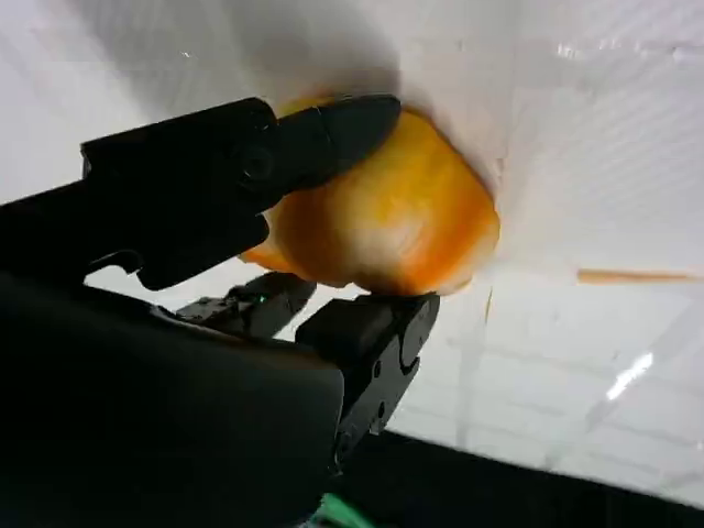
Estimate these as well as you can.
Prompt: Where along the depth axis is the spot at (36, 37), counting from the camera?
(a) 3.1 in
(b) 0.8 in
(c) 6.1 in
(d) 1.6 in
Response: c

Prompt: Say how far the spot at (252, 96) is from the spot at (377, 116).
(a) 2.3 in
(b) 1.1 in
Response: a

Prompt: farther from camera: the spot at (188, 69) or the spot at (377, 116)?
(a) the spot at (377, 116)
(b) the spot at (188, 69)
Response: b

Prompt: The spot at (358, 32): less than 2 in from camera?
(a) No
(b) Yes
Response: a

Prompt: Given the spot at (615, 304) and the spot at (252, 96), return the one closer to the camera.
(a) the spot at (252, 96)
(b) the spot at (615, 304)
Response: a

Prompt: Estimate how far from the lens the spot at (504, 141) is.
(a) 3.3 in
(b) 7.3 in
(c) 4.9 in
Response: c

